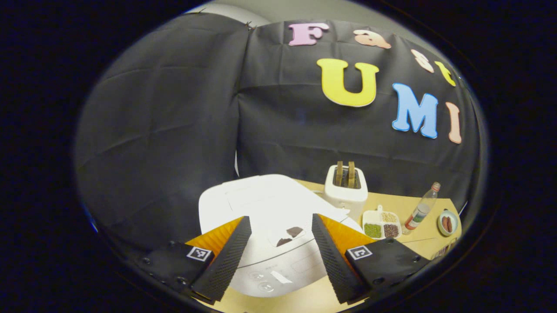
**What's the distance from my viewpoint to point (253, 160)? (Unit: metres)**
From the lens, point (253, 160) is about 0.942 m away.

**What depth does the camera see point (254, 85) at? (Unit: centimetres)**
The depth of point (254, 85) is 79.1 cm.

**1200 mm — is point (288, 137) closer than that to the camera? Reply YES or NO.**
YES.

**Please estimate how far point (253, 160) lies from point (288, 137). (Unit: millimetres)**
Point (253, 160) and point (288, 137) sit about 316 mm from each other.

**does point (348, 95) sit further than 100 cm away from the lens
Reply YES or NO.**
NO.

